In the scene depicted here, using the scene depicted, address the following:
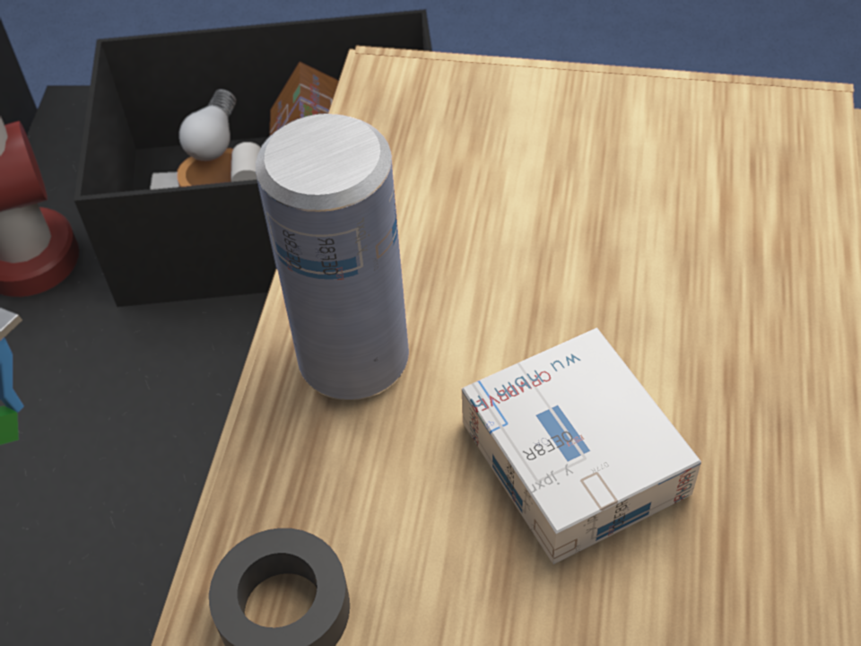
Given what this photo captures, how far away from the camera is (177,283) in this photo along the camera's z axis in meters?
1.263

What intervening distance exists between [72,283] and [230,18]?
182.1 cm

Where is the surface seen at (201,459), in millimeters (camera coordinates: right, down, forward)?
(-231, 138, 1155)

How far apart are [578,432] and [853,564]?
0.124 m

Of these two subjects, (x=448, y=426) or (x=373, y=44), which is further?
(x=373, y=44)

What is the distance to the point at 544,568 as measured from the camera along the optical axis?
476mm

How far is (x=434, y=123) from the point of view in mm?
649

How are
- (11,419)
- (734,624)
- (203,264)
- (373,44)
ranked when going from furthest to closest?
1. (373,44)
2. (203,264)
3. (11,419)
4. (734,624)

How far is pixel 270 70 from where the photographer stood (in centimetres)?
136.3

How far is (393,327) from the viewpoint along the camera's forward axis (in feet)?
1.653

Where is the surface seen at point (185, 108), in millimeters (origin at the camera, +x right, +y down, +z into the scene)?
(-299, -262, 1395)

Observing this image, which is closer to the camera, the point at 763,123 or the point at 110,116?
the point at 763,123

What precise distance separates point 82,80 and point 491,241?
8.138ft

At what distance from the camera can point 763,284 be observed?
0.566m

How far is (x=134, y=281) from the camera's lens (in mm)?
1253

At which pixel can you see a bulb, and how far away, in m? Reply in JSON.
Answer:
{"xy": [208, 128], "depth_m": 1.251}

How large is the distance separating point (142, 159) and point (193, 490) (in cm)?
48.9

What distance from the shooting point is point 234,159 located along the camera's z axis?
1.242m
